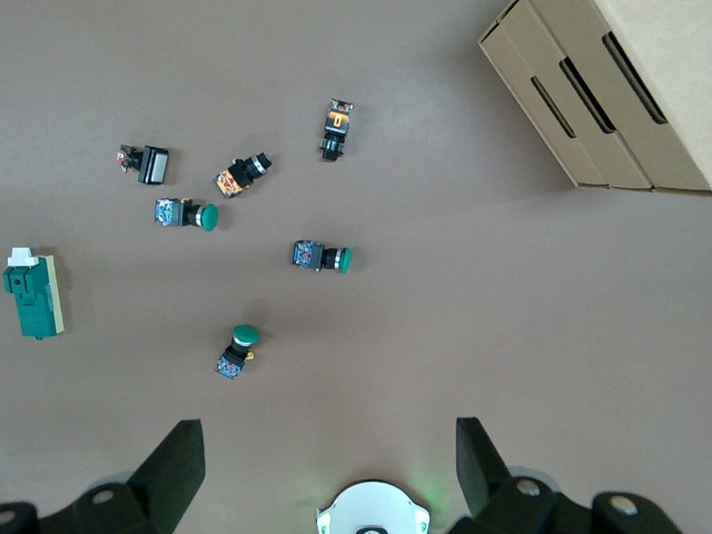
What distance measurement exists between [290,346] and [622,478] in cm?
59.0

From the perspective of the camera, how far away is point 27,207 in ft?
2.048

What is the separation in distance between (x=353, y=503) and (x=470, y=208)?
0.500m

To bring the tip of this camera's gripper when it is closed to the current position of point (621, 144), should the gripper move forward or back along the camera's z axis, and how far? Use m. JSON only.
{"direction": "forward", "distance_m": 0.266}

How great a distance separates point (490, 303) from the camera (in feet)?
2.115

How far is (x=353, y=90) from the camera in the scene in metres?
0.582

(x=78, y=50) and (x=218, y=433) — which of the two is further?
(x=218, y=433)

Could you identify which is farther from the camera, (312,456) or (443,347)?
(312,456)

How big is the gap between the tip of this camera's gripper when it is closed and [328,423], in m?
0.563

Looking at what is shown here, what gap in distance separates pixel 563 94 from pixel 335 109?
27.0cm

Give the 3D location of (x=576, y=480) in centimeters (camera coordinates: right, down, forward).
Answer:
(36.3, 35.1, 70.9)

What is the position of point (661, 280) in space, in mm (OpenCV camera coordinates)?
(449, 18, 632)

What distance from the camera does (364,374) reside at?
673mm

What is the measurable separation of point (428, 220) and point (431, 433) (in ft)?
1.127

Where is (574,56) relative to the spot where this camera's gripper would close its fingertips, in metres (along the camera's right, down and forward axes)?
(0.213, -0.259, 0.236)

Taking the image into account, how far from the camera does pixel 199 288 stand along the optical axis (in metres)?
0.647

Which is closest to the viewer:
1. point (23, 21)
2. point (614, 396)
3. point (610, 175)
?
point (610, 175)

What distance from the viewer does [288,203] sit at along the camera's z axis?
617 mm

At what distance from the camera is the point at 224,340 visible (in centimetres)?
66.5

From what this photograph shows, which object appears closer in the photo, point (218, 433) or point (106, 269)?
point (106, 269)

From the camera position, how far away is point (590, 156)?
0.508 metres

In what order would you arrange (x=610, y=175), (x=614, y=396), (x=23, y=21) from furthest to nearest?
(x=614, y=396) > (x=23, y=21) > (x=610, y=175)

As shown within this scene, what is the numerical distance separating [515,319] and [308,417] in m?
0.359

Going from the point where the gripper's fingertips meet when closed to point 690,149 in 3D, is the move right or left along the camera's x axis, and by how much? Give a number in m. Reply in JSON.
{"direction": "right", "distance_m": 0.285}

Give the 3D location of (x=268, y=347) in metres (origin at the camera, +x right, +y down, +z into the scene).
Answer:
(-0.139, 0.122, 0.666)

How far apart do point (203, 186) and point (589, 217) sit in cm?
55.5

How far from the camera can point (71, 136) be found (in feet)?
1.972
